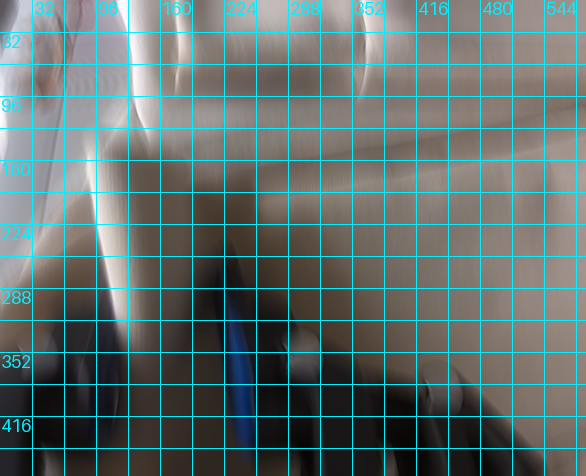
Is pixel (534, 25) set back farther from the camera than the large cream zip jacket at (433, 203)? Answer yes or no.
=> Yes
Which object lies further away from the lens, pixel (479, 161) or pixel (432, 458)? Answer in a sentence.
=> Of pixel (479, 161) and pixel (432, 458), the one with the larger depth is pixel (479, 161).
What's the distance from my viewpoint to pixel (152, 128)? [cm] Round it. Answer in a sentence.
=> From where the picture was taken, pixel (152, 128) is about 14 centimetres away.
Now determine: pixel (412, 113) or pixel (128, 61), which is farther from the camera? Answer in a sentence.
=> Of the pair pixel (412, 113) and pixel (128, 61), the one farther out is pixel (128, 61).
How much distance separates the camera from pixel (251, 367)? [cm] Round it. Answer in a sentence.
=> The distance from the camera to pixel (251, 367) comes out to 8 centimetres.
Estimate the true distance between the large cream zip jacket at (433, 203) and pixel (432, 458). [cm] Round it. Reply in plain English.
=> Straight-line distance, the large cream zip jacket at (433, 203) to pixel (432, 458): 7 centimetres.
